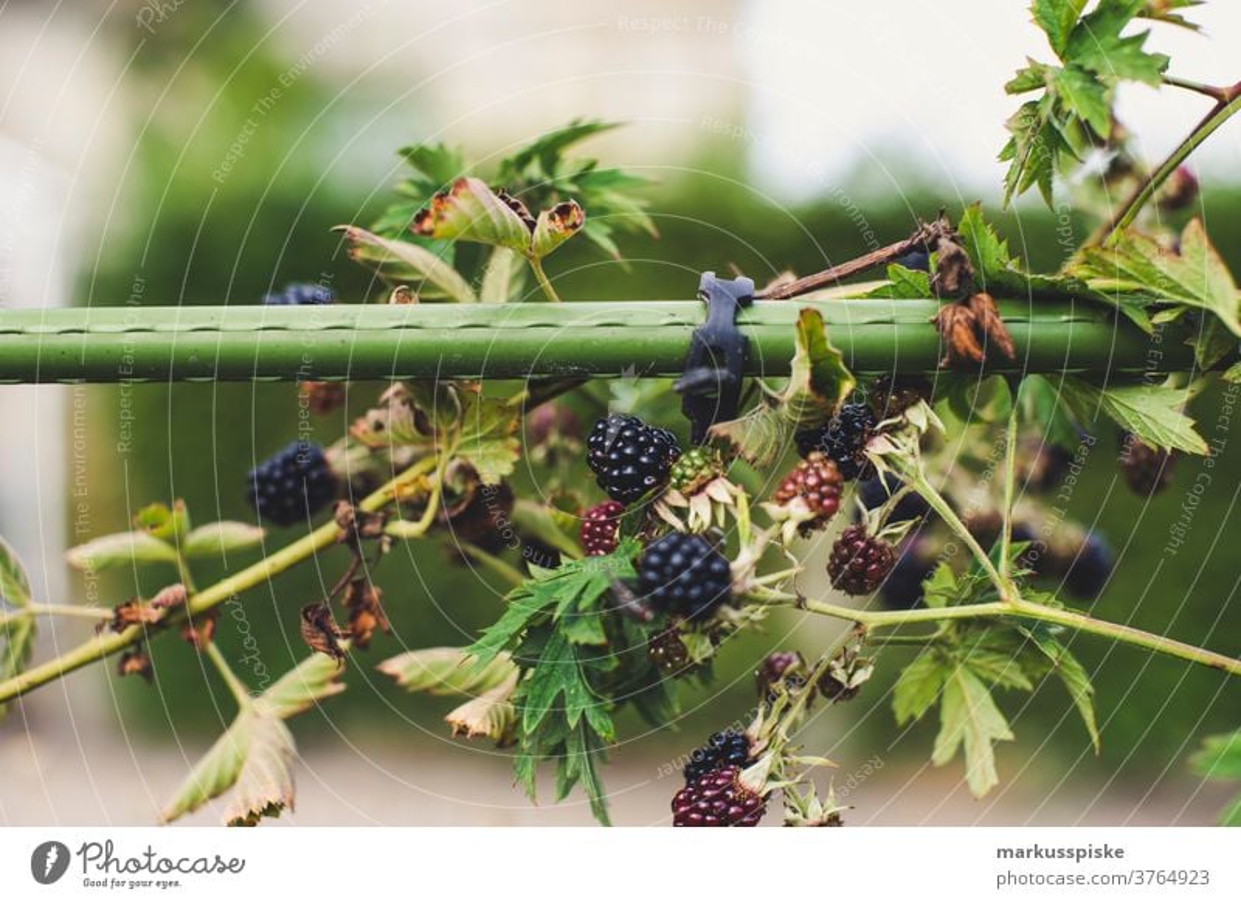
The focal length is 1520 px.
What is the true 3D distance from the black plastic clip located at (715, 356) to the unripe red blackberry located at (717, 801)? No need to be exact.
That's roughly 113 mm.
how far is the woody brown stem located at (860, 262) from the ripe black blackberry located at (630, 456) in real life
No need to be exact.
That's roughly 73 mm.
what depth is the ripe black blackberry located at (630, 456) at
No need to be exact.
It's roughly 374 mm from the lens.
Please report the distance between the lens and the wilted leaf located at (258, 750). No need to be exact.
Looks like 427 mm.
